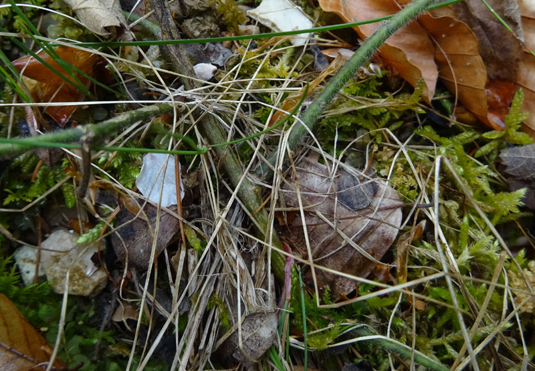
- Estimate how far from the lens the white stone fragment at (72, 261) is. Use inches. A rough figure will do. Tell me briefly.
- From the viewpoint of this photo, the white stone fragment at (72, 261) is 5 in away.
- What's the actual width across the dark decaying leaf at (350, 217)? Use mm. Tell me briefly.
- The dark decaying leaf at (350, 217) is roughly 44 mm across.
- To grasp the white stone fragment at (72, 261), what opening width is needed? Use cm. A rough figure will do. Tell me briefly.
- To fit around the white stone fragment at (72, 261), the fingers should spread 2 cm.
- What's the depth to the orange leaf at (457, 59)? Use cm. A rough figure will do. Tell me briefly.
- The orange leaf at (457, 59) sits 14 cm from the camera.
